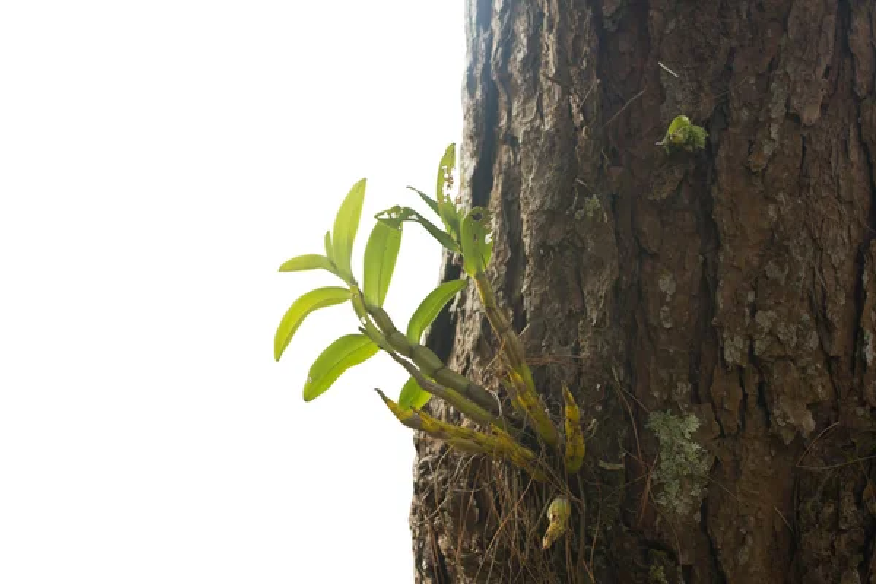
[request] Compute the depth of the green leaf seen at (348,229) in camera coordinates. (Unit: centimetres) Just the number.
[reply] 100.1
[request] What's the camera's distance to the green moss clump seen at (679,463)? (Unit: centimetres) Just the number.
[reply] 97.4
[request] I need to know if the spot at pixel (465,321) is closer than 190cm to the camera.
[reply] Yes
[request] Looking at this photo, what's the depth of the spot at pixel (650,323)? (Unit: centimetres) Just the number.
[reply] 99.9
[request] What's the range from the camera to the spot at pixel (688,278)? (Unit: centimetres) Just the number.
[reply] 99.9
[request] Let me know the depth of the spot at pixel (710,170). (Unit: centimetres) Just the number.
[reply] 100.6
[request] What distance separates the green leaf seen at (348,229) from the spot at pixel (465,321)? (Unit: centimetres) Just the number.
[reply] 16.0
